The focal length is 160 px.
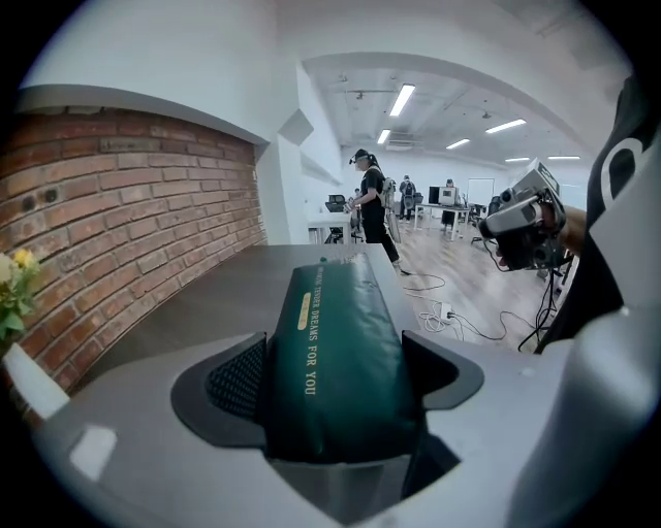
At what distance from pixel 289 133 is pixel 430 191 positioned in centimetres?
366.0

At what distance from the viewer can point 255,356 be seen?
0.075 metres

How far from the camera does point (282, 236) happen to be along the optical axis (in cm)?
109.1

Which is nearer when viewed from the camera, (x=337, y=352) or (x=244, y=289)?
(x=337, y=352)

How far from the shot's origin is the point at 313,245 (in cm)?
86.1

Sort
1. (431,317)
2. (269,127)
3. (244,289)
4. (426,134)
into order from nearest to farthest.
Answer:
(244,289), (269,127), (431,317), (426,134)

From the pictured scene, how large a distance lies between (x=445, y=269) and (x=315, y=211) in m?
2.170

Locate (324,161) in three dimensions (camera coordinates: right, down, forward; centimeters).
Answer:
(-13.0, -167.4, 232.8)

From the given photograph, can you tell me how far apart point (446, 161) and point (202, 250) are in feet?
21.688

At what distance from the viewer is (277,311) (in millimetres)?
373

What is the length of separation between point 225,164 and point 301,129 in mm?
637

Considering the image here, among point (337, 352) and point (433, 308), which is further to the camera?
point (433, 308)

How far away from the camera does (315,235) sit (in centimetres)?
214.2

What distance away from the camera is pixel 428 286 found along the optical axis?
1.650 m

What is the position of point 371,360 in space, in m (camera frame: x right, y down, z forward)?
(0.020, 0.052, 0.072)

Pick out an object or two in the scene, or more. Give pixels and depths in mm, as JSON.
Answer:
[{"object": "green packet", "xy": [336, 339], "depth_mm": 84}]

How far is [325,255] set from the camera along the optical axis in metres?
0.715

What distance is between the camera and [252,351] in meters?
0.073
